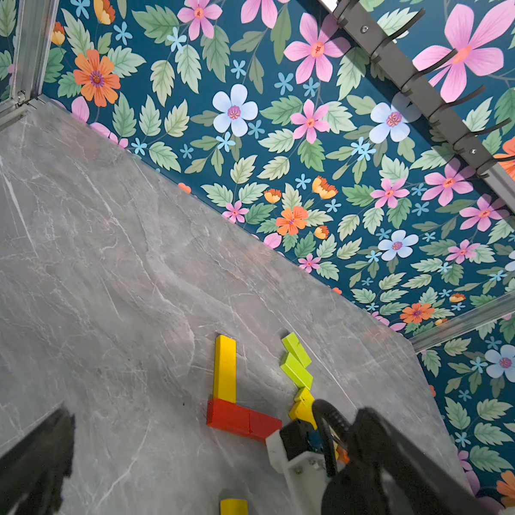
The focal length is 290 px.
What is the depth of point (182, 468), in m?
0.321
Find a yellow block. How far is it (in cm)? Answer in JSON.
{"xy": [226, 346], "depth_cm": 43.1}
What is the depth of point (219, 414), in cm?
36.5
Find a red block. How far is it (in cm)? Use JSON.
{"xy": [229, 417], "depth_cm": 37.1}
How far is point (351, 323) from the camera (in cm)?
71.6
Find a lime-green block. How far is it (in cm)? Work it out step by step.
Pixel: (292, 367)
Edges: (284, 359), (310, 387)
Size in pixels = √((310 − 284)² + (387 − 359)²) = 38 px
Actual size ≈ 6.3 cm
Distance from the camera = focal length × actual size ÷ size in pixels = 290 × 6.3 ÷ 38 = 48.1 cm
